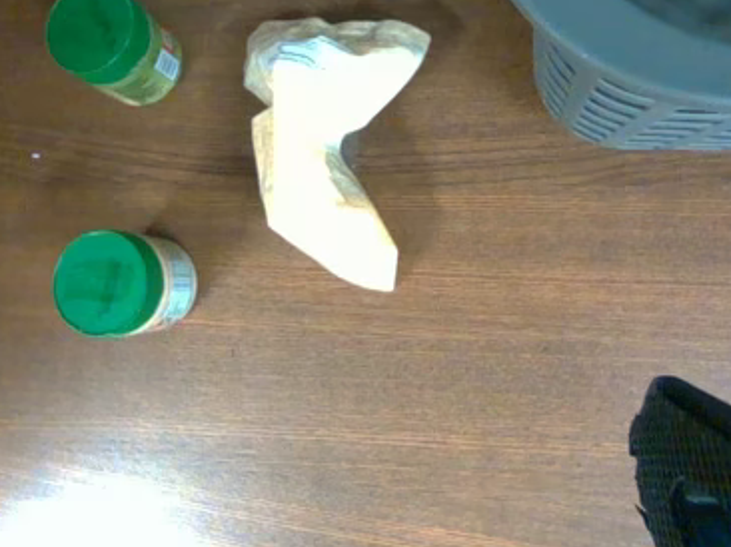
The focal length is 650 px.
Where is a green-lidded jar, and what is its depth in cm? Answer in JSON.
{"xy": [112, 46], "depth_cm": 42.5}
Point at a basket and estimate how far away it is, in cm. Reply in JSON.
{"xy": [676, 70], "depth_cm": 17.3}
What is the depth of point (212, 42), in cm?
49.9
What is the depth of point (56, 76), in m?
0.526
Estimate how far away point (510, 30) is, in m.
0.448
